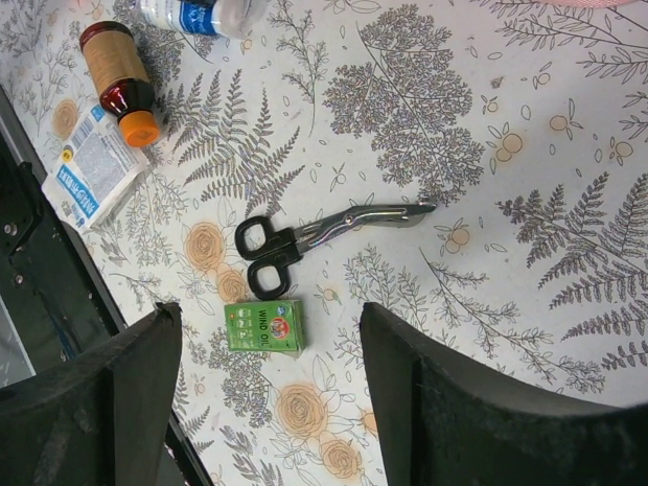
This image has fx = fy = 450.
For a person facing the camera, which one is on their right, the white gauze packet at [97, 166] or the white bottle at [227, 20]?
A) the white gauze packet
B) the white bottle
A)
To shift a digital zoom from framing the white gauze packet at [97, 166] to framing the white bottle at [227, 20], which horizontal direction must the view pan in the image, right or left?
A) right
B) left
A)
